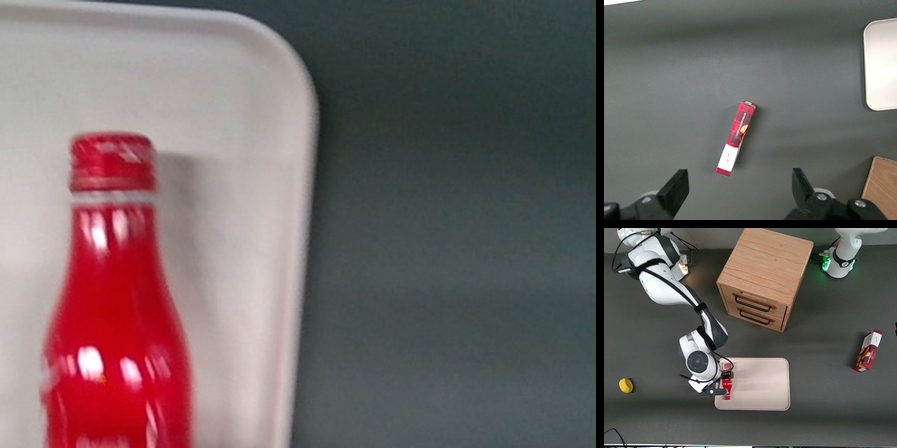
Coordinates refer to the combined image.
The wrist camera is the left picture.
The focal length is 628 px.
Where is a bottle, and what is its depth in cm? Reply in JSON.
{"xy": [114, 425], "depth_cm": 19.1}
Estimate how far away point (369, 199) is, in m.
0.240
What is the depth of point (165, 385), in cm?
19.9
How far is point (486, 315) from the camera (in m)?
0.246
